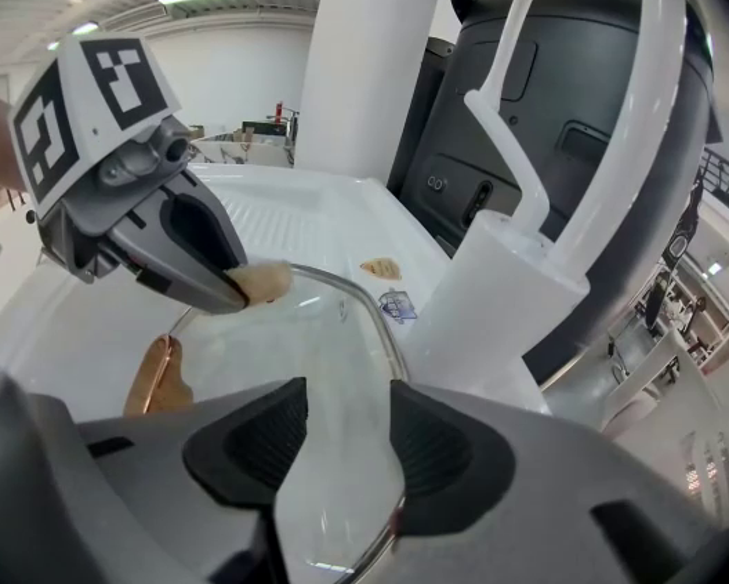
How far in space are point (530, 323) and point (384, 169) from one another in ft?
1.717

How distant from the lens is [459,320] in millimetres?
87

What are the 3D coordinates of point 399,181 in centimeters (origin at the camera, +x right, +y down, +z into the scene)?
(10.3, -30.8, 53.5)

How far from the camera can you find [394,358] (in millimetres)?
135

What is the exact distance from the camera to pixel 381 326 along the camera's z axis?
152 mm

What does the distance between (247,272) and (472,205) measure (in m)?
0.390

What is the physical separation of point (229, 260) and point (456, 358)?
167 millimetres

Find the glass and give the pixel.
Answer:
(303,345)

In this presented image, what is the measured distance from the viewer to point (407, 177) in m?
0.505

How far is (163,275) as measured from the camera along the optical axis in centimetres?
9.1

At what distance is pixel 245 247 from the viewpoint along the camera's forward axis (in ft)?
0.898

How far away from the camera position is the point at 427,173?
438 mm

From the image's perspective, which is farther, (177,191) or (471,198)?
(471,198)

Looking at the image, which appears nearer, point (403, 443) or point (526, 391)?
point (403, 443)

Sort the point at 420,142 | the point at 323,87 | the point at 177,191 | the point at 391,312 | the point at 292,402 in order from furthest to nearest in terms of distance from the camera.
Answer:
the point at 420,142
the point at 323,87
the point at 391,312
the point at 177,191
the point at 292,402

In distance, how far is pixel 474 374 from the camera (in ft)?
0.312

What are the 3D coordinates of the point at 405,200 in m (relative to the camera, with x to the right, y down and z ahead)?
(0.112, -0.243, 0.523)

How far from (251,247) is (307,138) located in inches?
12.39
